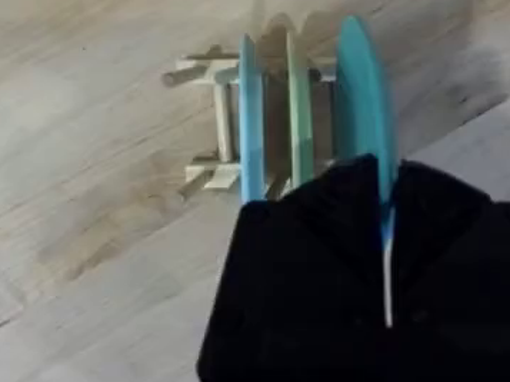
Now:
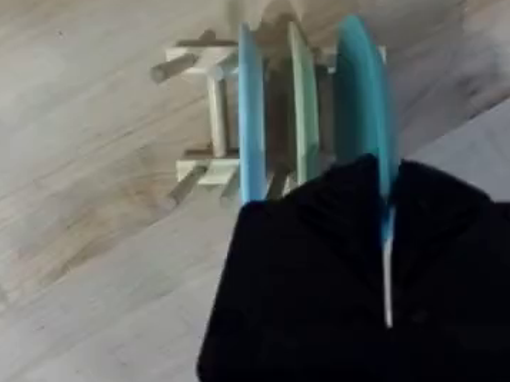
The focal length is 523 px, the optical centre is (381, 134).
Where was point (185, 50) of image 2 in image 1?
[193, 62]
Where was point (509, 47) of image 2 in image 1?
[496, 58]
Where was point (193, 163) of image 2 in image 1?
[201, 168]
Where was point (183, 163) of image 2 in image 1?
[192, 168]
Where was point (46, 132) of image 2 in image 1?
[67, 140]
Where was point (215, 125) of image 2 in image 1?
[221, 132]
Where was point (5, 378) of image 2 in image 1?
[21, 377]
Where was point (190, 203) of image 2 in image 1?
[198, 207]
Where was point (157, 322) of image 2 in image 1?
[167, 322]
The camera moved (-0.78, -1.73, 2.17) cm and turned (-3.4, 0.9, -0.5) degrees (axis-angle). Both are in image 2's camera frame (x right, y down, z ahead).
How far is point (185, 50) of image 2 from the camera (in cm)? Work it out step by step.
In image 1: (193, 62)
Lens distortion: small
Corrected for the turn = (193, 62) rotated by (3.4, -0.9, 0.5) degrees = (182, 28)
Parallax in y = 28 - 50 = -22 px
Pixels from centre = 28 - 134 = -106 px
Depth = (focal length * move down - pixels from centre * move ahead) / parallax = (523 * (-1.73) - (-106) * 2.17) / (-22) = (-904.79 - (-230.02)) / (-22) = -674.77 / (-22) = 30.7 cm
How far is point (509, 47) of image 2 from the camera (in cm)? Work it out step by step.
In image 1: (496, 58)
Lens distortion: small
Corrected for the turn = (496, 58) rotated by (3.4, -0.9, 0.5) degrees = (489, 27)
Parallax in x = 489 - 509 = -20 px
Pixels from centre = 489 - 381 = 108 px
Depth = (focal length * move right - pixels from centre * move ahead) / parallax = (523 * (-0.78) - 108 * 2.17) / (-20) = (-407.94 - 234.36) / (-20) = -642.3 / (-20) = 32.1 cm
